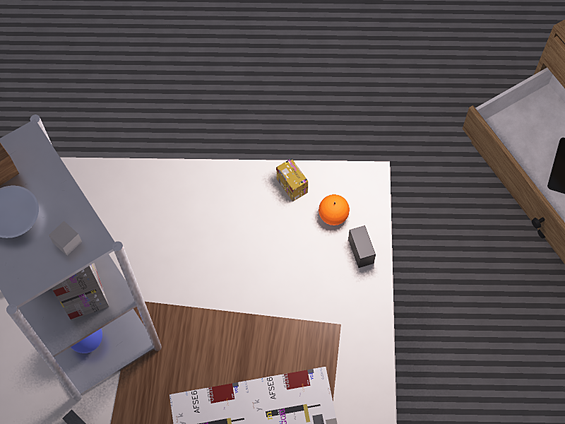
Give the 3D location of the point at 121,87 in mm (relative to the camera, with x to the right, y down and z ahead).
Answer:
(-505, -388, 3322)

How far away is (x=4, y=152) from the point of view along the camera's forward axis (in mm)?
1537

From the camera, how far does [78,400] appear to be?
1.970 metres

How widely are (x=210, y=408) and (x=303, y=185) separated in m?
0.471

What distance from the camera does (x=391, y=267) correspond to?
6.820 ft

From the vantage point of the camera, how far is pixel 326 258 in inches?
82.17

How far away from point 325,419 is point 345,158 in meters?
1.378

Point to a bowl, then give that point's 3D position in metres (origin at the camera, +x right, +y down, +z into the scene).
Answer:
[17, 210], at (-0.390, -0.002, 1.561)

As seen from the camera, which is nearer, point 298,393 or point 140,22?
point 298,393

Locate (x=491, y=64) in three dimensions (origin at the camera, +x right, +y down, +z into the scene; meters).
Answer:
(0.659, -0.465, 3.349)

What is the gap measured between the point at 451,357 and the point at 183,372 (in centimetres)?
118.1

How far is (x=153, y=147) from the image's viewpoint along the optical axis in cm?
323.8

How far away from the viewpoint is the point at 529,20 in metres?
3.415

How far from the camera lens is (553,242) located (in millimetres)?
2637

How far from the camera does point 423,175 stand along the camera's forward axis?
319.5cm

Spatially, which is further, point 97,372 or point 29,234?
point 97,372

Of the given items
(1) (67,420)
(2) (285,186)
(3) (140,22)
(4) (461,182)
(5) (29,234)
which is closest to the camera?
(5) (29,234)

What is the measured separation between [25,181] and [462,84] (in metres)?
2.010

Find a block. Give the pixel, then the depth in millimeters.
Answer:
(65, 238), 1515 millimeters
